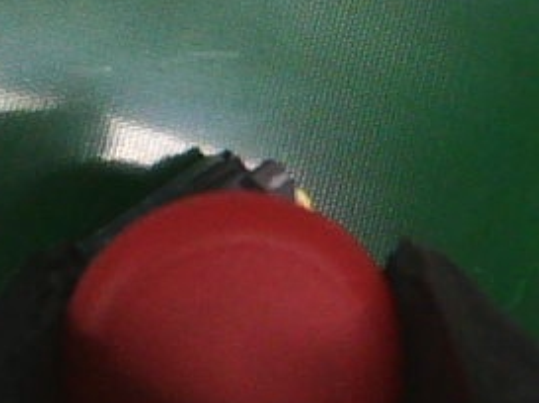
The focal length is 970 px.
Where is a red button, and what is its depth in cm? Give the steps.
Pixel: (231, 342)
Opposite edges: (64, 376), (397, 376)
Apparent span = 397 − 64 = 333 px
Physical span ≈ 3.7 cm
Distance = focal length × physical span / apparent span = 970 × 3.7 / 333 = 10.8 cm
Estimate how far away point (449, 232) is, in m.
0.185
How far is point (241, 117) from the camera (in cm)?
17.9
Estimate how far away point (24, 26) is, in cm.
17.3
